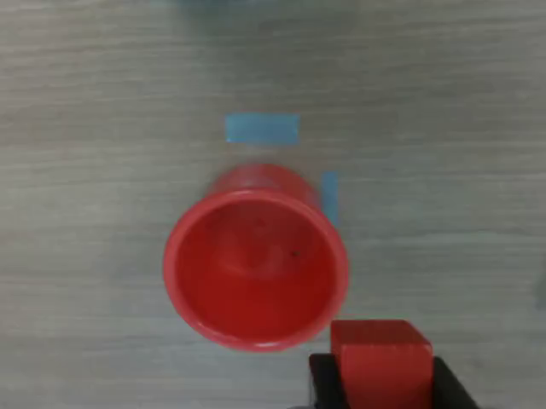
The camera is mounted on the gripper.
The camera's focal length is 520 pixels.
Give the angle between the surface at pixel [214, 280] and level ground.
88 deg.
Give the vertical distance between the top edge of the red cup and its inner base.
2.8 inches.
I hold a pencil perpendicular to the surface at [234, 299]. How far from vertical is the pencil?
89 deg.
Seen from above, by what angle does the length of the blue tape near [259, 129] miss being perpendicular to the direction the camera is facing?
0 deg.
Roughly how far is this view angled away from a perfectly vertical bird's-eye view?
21 deg.
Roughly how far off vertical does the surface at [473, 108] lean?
90 deg.
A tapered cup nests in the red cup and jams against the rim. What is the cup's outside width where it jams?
3.3 inches.
